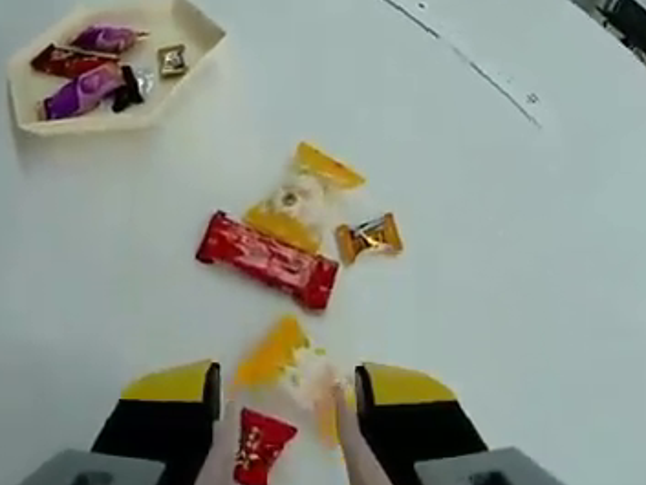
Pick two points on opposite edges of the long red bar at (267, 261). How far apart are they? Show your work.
Real span ≈ 8.4 cm
Opposite edges: (203, 234), (331, 289)
Span in pixels = √((331 − 203)² + (289 − 234)²) = 139 px
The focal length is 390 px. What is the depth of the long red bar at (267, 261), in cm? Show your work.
Depth = focal length × real span / span in pixels = 390 × 8.4 / 139 = 23.6 cm
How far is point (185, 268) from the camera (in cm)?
23.3
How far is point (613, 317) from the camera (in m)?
0.231
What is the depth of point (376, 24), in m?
0.419
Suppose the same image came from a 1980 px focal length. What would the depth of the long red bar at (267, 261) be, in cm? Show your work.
Depth = focal length × real span / span in pixels = 1980 × 8.4 / 139 = 119.7 cm
